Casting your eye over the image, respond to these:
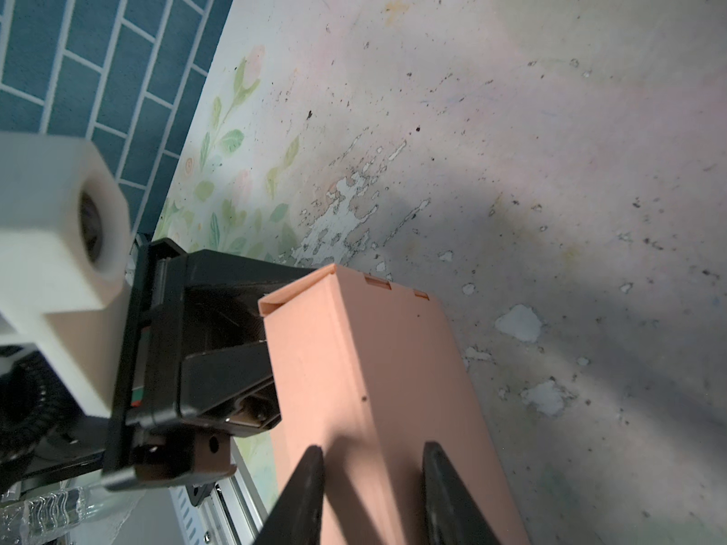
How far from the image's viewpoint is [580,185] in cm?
15.1

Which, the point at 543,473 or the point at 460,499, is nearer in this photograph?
the point at 460,499

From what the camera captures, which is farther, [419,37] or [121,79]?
[121,79]

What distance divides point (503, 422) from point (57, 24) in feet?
1.901

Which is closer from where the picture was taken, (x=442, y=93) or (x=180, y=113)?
(x=442, y=93)

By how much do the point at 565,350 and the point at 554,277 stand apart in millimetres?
34

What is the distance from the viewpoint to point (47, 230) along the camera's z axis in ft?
0.225

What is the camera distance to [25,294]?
7.0cm

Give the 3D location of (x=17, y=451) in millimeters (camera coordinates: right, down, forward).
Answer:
(-140, 68, 125)

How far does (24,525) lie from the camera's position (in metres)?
0.489

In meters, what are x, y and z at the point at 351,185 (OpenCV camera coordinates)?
(-0.009, -0.063, 0.244)

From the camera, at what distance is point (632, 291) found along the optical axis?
0.134 m

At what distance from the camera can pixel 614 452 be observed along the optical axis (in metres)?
0.130

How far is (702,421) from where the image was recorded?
0.115 meters

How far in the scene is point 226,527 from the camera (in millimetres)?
291

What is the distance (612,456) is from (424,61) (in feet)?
0.781

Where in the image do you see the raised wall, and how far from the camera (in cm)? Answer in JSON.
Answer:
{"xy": [375, 353], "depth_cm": 10.6}

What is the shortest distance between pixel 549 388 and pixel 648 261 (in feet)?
0.225
